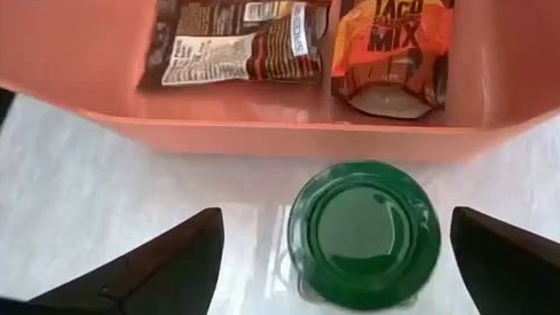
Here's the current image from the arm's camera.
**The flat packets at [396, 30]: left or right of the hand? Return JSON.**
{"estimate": "right"}

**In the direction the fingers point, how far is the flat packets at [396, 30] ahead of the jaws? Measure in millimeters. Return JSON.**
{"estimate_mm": 155}

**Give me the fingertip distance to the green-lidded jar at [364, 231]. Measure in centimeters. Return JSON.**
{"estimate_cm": 0.8}

